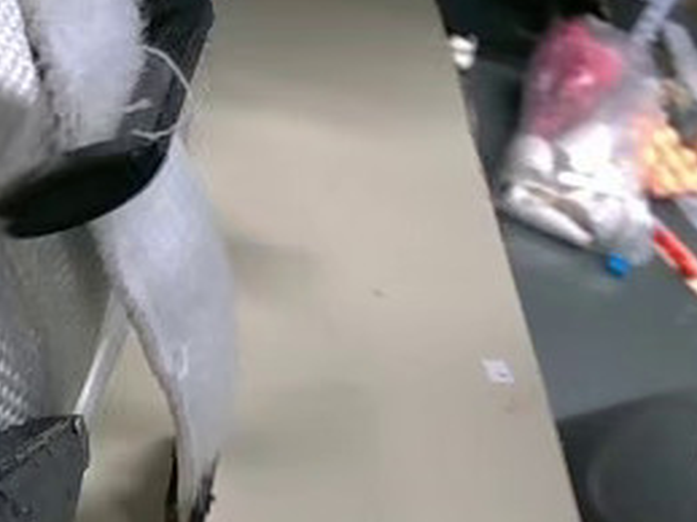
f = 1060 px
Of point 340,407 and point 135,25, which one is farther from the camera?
point 340,407

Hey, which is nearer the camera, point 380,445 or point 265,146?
point 380,445

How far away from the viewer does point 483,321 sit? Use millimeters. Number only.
192

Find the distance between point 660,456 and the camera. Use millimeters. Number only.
349

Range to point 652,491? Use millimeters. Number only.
342

